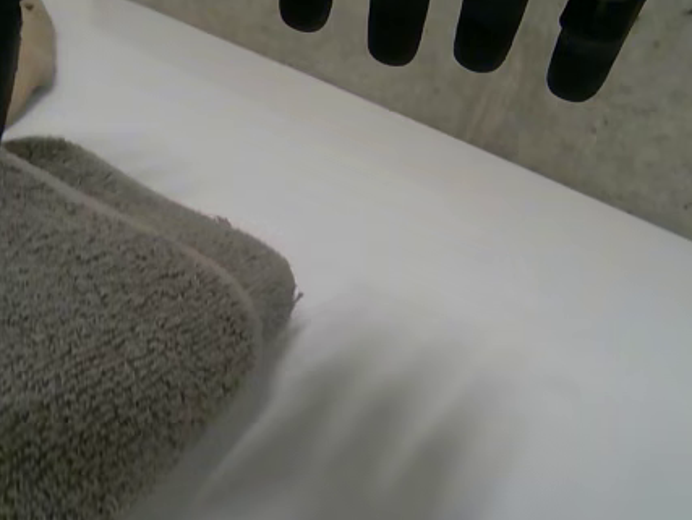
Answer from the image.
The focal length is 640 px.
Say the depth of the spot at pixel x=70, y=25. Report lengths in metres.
Looking through the camera, the spot at pixel x=70, y=25 is about 0.648 metres away.
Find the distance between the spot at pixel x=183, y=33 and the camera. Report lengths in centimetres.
The spot at pixel x=183, y=33 appears at a camera distance of 76.3 centimetres.
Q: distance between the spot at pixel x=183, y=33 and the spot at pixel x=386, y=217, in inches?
Taking depth into account, the spot at pixel x=183, y=33 and the spot at pixel x=386, y=217 are 18.2 inches apart.
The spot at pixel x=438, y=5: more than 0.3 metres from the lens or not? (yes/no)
Yes.
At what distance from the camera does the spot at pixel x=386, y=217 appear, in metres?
The camera is separated from the spot at pixel x=386, y=217 by 0.438 metres.
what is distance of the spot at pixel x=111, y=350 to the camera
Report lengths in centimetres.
The depth of the spot at pixel x=111, y=350 is 18.1 centimetres.
